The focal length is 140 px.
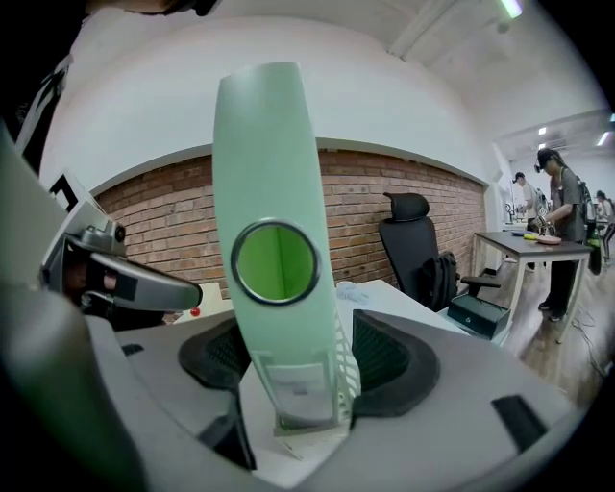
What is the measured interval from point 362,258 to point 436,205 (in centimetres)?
89.4

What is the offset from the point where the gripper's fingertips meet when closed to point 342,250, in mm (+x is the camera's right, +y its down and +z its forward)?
(205, 0, 681)

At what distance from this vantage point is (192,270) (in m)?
0.620

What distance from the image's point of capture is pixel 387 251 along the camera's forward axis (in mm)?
593

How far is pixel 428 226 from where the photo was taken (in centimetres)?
71.8

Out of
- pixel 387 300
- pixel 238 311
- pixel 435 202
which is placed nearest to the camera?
pixel 238 311

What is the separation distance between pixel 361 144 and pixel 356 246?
0.566 metres

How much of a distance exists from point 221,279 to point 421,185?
4.876ft

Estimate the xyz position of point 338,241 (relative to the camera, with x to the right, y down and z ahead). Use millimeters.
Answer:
(174, 5, 780)

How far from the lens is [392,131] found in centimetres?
68.4

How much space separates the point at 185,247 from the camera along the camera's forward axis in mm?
608

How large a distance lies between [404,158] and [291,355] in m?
1.188

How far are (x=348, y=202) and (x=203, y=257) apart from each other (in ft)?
2.691

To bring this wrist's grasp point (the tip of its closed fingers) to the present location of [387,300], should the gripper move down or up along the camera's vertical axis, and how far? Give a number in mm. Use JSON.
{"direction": "down", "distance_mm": 139}

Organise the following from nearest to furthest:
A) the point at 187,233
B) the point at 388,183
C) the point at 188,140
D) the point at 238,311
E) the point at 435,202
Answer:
the point at 238,311 < the point at 188,140 < the point at 187,233 < the point at 388,183 < the point at 435,202

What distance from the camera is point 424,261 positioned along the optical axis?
2.081 feet

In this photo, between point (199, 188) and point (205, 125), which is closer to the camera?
point (205, 125)

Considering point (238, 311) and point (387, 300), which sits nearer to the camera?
point (238, 311)

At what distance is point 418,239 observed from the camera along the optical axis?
2.177ft

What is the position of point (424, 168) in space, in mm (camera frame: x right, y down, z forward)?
(965, -594, 926)

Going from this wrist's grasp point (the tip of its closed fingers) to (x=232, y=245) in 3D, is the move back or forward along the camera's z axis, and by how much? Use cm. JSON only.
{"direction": "back", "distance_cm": 5.2}

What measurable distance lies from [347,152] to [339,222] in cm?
43.0

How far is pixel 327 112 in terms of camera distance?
59.5cm

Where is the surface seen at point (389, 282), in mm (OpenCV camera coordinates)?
(558, 285, 879)

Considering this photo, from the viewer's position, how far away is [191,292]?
10.7cm

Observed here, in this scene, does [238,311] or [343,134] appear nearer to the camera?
[238,311]

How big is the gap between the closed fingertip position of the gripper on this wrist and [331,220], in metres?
0.692
